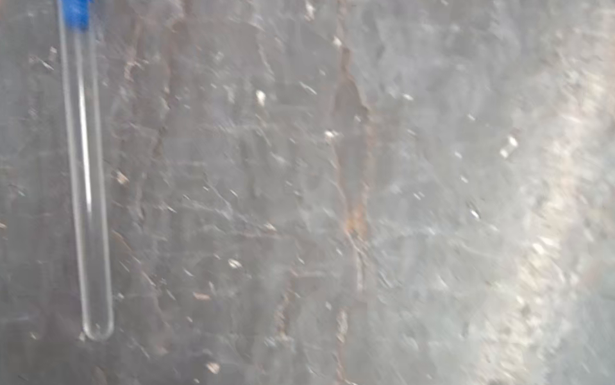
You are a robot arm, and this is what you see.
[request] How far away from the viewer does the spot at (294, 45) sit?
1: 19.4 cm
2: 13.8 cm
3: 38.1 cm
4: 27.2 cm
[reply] 1: 19.4 cm
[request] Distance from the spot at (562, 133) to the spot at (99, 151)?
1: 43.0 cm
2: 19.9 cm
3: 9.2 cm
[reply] 2: 19.9 cm
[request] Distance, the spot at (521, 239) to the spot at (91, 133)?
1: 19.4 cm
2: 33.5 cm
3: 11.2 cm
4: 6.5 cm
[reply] 1: 19.4 cm
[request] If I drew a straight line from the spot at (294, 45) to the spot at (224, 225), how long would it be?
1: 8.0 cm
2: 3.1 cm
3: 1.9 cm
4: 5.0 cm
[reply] 1: 8.0 cm
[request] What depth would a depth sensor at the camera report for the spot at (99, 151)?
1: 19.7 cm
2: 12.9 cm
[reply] 1: 19.7 cm
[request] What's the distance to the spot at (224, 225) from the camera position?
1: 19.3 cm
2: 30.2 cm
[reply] 1: 19.3 cm
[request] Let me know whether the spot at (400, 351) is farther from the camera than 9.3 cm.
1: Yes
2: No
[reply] 1: Yes
